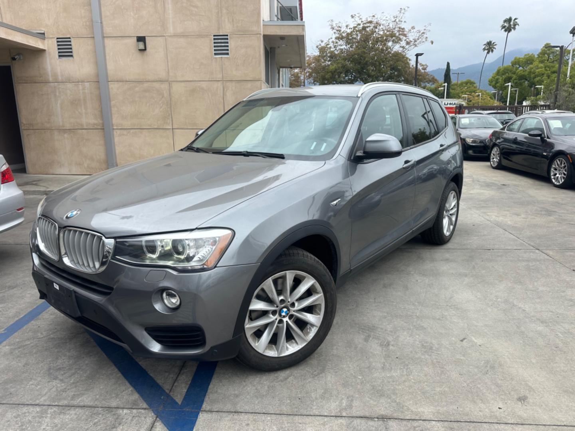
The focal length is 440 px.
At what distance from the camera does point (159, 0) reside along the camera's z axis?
1062 centimetres

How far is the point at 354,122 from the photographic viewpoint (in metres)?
3.41

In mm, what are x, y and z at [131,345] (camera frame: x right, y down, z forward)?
(-835, 698, 2355)

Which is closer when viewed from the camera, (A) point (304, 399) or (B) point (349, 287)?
(A) point (304, 399)

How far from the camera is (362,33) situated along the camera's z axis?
109 ft

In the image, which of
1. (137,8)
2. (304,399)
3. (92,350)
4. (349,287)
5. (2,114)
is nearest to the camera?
(304,399)

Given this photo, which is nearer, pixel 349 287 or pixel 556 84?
pixel 349 287

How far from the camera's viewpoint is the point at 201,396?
8.44 ft

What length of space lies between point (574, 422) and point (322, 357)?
56.6 inches

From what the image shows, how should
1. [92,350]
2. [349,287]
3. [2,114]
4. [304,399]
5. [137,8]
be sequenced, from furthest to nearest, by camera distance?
[2,114], [137,8], [349,287], [92,350], [304,399]

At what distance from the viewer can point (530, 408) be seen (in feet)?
8.05

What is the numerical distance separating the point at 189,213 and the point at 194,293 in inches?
17.1

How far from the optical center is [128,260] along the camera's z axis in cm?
228

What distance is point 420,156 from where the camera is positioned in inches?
166

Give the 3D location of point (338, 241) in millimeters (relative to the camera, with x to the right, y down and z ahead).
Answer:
(355, 181, 3045)

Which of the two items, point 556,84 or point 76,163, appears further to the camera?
point 556,84

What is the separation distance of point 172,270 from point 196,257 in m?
0.14

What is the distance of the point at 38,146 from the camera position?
11.3 meters

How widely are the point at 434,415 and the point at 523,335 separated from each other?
4.30ft

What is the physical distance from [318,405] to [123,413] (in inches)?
42.5

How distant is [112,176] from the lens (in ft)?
10.7

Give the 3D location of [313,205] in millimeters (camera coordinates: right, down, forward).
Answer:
(165, -62, 2783)

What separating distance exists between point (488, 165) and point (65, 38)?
12217 mm
